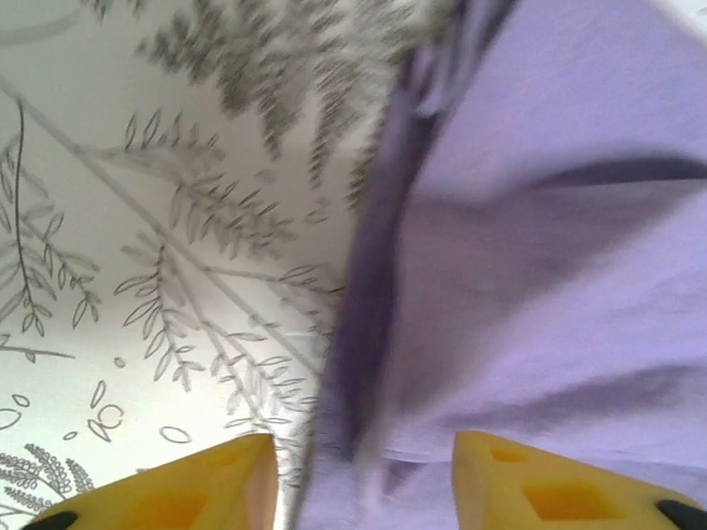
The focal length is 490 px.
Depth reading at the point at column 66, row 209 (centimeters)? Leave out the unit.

11.3

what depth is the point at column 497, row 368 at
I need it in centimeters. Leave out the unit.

13.6

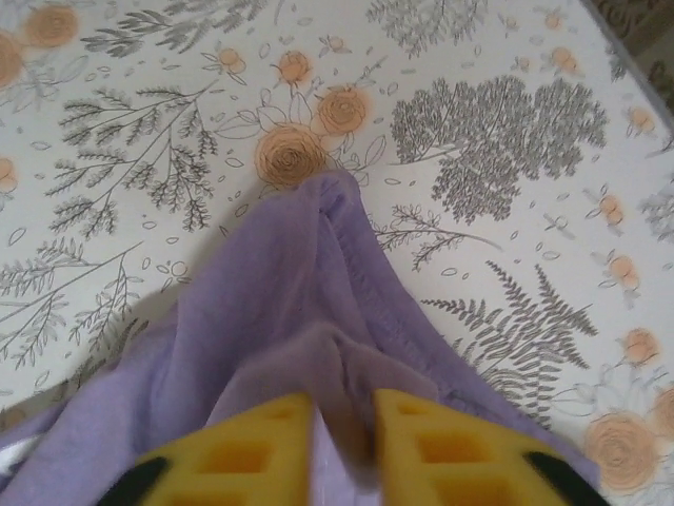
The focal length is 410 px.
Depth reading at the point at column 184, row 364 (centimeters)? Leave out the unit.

17.8

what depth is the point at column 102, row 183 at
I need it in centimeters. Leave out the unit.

22.3

